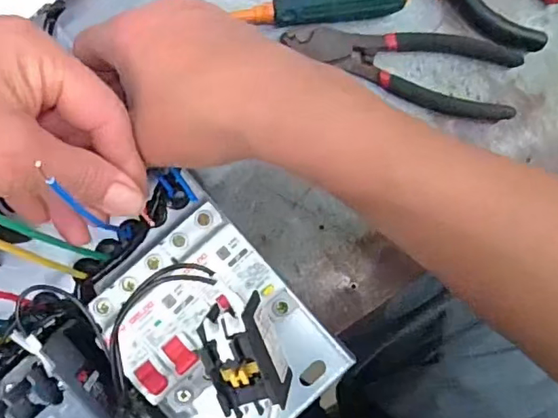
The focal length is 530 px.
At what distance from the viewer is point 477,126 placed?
0.366 meters

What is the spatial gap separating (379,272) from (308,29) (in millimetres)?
167

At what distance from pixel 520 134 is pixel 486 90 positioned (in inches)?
1.49

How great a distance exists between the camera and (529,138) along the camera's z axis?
37.4 cm

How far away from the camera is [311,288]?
1.169 feet

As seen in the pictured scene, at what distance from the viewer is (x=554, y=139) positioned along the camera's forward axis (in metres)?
0.375

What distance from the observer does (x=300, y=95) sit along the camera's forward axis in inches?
8.92

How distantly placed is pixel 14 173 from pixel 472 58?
0.302 meters

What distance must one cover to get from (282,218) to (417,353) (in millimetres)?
208

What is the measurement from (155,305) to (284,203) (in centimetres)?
12.5

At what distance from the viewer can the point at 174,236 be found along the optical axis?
11.38 inches

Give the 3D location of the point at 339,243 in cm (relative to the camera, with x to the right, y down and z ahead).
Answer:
(4.1, 2.3, 35.8)

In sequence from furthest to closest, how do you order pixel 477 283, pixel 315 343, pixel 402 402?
pixel 402 402
pixel 315 343
pixel 477 283

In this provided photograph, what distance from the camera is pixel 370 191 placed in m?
0.232

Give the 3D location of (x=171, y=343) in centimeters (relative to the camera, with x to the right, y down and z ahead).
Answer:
(-5.4, 6.8, 26.5)

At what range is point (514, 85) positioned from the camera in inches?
14.81

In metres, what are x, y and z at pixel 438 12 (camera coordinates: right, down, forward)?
(0.108, -0.133, 0.371)

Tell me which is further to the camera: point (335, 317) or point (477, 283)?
point (335, 317)

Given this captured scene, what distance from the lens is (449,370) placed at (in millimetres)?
462

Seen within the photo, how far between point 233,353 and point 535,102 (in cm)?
28.4

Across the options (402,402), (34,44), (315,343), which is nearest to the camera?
(34,44)

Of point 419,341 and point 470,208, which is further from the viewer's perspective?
point 419,341

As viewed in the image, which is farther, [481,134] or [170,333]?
[481,134]
